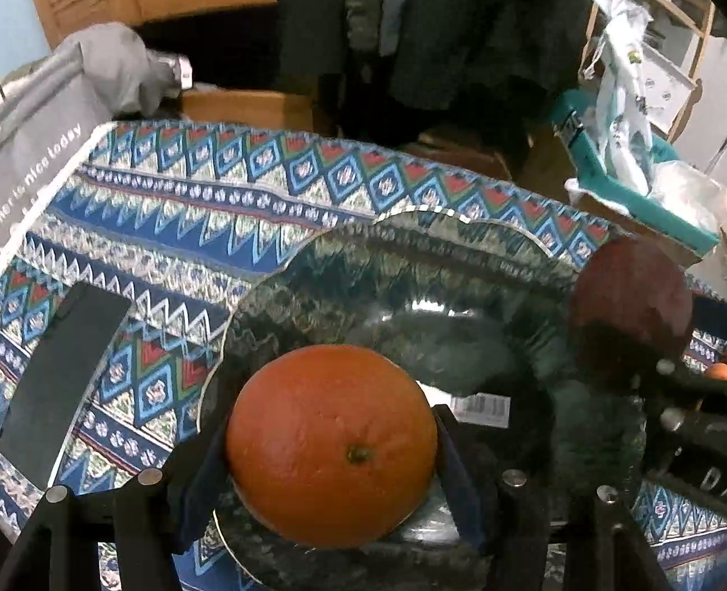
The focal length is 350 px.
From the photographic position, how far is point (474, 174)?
27.7 cm

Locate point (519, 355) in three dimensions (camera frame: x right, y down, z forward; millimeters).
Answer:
(106, 38, 213)

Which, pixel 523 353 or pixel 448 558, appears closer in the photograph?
pixel 448 558

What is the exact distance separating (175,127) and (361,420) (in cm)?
35.3

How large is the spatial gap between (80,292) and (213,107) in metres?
0.62

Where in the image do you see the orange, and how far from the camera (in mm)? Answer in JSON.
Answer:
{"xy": [330, 446], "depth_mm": 77}

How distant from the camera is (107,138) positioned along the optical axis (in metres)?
0.28

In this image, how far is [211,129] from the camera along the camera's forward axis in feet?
0.94

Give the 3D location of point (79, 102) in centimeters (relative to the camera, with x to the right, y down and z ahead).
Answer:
(-33.2, -24.7, 26.0)

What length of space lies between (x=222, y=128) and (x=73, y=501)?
0.33 m

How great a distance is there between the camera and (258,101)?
0.62 metres

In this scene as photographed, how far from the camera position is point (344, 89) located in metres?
0.67

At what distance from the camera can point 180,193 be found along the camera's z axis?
0.26 m

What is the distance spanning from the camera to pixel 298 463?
75 mm

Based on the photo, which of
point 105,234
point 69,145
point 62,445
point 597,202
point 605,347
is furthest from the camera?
point 597,202

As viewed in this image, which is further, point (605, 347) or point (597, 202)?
point (597, 202)

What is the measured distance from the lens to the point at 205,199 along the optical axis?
26.3 centimetres

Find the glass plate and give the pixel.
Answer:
[445,276]

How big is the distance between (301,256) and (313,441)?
15.5 centimetres
